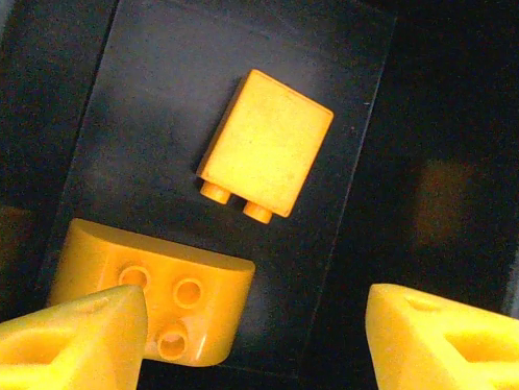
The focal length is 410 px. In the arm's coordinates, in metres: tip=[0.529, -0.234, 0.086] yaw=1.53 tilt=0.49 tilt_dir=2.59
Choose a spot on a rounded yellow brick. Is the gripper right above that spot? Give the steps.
Rounded yellow brick: pixel (172, 301)
Going straight down, the gripper lands at: (225, 257)
Gap right in the picture ≈ -0.018 m
Gap up in the picture ≈ -0.010 m
Picture right, in the arm's axes = (cos(yaw), sin(yaw)) = (cos(1.53), sin(1.53)) = (0.041, 0.999)
Picture up, in the arm's axes = (-sin(yaw), cos(yaw)) = (-0.999, 0.041)
Move = gap right · picture right + gap up · picture up = -0.018 · (0.041, 0.999) + (-0.010) · (-0.999, 0.041) = (0.009, -0.018) m
New position = tip + move = (0.529, -0.234) + (0.009, -0.018) = (0.538, -0.252) m
Distance to move = √(0.009² + (-0.018)²) = 0.02012 m
Lined up (within 0.02 m)? 0.02012 ≥ 0.02, so no
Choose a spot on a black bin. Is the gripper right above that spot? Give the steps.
Black bin: pixel (239, 5)
Going straight down, the gripper lands at: (225, 257)
Gap right in the picture ≈ 0.007 m
Gap up in the picture ≈ 0.083 m
Picture right, in the arm's axes = (cos(yaw), sin(yaw)) = (cos(1.53), sin(1.53)) = (0.041, 0.999)
Picture up, in the arm's axes = (-sin(yaw), cos(yaw)) = (-0.999, 0.041)
Move = gap right · picture right + gap up · picture up = 0.007 · (0.041, 0.999) + 0.083 · (-0.999, 0.041) = (-0.083, 0.010) m
New position = tip + move = (0.529, -0.234) + (-0.083, 0.010) = (0.446, -0.224) m
Distance to move = √((-0.083)² + 0.010²) = 0.084 m
Lined up (within 0.02 m)? 0.084 ≥ 0.02, so no
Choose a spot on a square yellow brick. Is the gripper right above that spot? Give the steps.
Square yellow brick: pixel (264, 145)
Going straight down, the gripper lands at: (225, 257)
Gap right in the picture ≈ 0.013 m
Gap up in the picture ≈ 0.036 m
Picture right, in the arm's axes = (cos(yaw), sin(yaw)) = (cos(1.53), sin(1.53)) = (0.041, 0.999)
Picture up, in the arm's axes = (-sin(yaw), cos(yaw)) = (-0.999, 0.041)
Move = gap right · picture right + gap up · picture up = 0.013 · (0.041, 0.999) + 0.036 · (-0.999, 0.041) = (-0.035, 0.014) m
New position = tip + move = (0.529, -0.234) + (-0.035, 0.014) = (0.494, -0.220) m
Distance to move = √((-0.035)² + 0.014²) = 0.038 m
Lined up (within 0.02 m)? 0.038 ≥ 0.02, so no
